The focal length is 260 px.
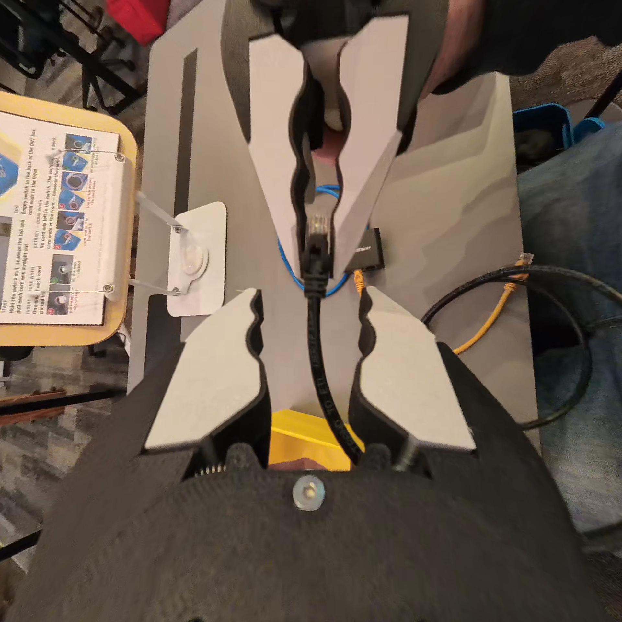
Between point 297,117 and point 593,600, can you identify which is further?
point 297,117

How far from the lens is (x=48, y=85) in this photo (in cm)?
309.0

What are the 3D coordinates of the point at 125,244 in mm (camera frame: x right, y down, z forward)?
(-269, -97, 379)

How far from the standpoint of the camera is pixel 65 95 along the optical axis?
2.802 metres

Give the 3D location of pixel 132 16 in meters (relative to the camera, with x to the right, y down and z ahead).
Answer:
(-1.295, -2.137, 1.895)

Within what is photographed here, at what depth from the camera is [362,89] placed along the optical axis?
104mm

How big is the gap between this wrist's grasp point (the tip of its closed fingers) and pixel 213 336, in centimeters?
6.4

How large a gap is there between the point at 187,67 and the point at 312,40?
73.8 centimetres

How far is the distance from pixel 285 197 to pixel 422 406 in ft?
0.318

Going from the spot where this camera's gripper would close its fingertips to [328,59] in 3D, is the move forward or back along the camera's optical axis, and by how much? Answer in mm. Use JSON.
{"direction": "back", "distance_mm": 18}

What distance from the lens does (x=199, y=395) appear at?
0.072m

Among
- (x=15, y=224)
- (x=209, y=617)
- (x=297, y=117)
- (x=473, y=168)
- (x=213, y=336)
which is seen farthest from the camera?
(x=15, y=224)

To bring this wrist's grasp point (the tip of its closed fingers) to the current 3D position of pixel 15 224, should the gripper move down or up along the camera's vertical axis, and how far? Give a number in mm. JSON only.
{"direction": "up", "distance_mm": 103}

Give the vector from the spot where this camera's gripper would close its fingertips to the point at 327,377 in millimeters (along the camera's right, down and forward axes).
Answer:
(24, 108, 241)

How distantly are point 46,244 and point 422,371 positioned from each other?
1.595 ft

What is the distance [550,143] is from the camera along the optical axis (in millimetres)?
618

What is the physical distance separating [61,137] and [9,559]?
3978 millimetres

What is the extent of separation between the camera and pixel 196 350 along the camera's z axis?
0.286 feet

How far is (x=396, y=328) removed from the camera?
9.6 cm

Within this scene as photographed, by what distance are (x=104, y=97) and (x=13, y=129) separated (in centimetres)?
301.6

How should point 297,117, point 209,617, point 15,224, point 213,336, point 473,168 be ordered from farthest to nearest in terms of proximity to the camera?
1. point 15,224
2. point 473,168
3. point 297,117
4. point 213,336
5. point 209,617

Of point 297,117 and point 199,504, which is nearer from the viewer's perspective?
point 199,504

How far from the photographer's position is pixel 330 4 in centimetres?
10.5

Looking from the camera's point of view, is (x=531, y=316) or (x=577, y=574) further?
(x=531, y=316)

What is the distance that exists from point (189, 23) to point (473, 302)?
2.952 feet

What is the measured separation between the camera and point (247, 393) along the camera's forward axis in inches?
2.85

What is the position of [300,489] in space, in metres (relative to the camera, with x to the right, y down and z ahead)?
(-0.002, 0.035, 0.051)
